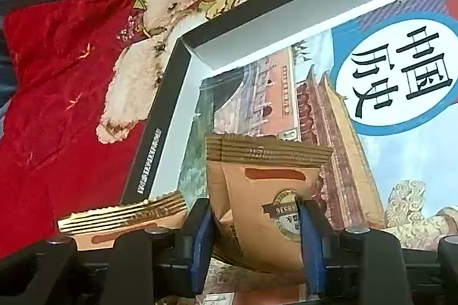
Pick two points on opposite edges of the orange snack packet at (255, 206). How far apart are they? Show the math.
True span ≈ 4.1 cm
Endpoints: (243, 266), (270, 136)
Apparent span = √((270 − 243)² + (266 − 136)²) = 133 px
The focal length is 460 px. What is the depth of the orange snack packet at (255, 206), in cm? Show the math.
Distance from the camera = focal length × true span / apparent span = 460 × 4.1 / 133 = 14.2 cm
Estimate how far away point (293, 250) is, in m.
0.13
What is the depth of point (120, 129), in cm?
37.8
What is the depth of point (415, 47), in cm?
23.4
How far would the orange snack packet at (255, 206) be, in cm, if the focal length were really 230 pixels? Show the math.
Distance from the camera = focal length × true span / apparent span = 230 × 4.1 / 133 = 7.1 cm
